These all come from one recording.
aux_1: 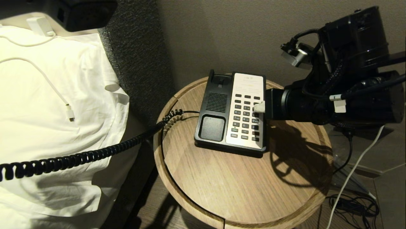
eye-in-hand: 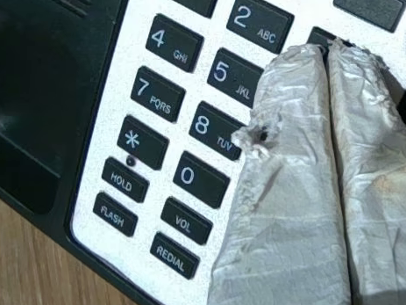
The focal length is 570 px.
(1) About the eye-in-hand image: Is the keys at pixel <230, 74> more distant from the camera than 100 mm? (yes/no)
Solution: yes
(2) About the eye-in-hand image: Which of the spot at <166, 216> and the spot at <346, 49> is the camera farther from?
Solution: spot at <166, 216>
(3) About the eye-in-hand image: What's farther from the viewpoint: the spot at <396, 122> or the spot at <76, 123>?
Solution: spot at <76, 123>
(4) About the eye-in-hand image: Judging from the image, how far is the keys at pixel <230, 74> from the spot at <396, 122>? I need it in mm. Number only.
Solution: 50
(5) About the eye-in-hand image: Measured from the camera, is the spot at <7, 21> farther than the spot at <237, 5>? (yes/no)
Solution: yes
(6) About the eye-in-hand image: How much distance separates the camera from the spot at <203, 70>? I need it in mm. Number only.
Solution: 137
